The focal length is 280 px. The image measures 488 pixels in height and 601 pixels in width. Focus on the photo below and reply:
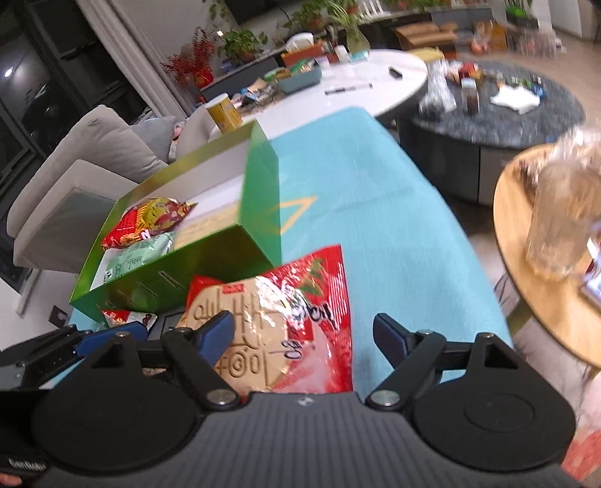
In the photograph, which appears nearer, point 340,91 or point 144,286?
point 144,286

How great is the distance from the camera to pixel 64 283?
0.95 meters

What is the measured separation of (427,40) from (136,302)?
2.17 metres

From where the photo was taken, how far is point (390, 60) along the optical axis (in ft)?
2.51

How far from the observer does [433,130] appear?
58.3 centimetres

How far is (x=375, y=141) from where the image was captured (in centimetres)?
31.3

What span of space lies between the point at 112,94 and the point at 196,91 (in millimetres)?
764

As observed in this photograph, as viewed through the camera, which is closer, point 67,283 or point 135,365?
point 135,365

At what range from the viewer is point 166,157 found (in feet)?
2.47

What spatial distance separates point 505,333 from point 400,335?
10.5cm

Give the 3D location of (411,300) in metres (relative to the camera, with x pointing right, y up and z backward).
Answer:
(0.076, -0.036, -0.183)

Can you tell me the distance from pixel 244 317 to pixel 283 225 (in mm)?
147

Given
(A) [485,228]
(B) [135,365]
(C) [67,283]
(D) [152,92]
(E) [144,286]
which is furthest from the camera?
(D) [152,92]

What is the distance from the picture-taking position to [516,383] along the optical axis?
0.05 meters

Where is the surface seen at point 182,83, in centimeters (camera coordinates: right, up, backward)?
(-105.8, 145.7, -197.4)

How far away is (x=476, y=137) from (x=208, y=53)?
2.25 metres

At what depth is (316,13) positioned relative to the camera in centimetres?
159.5

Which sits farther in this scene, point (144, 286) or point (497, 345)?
point (144, 286)

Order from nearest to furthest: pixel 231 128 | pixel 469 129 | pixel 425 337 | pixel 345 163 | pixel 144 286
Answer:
pixel 425 337 → pixel 144 286 → pixel 345 163 → pixel 469 129 → pixel 231 128

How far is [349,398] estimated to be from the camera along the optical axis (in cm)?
5.6

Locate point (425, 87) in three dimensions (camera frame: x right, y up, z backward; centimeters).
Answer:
(32.5, 43.1, -60.0)

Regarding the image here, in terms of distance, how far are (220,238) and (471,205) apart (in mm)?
766

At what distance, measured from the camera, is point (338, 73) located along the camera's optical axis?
0.83m
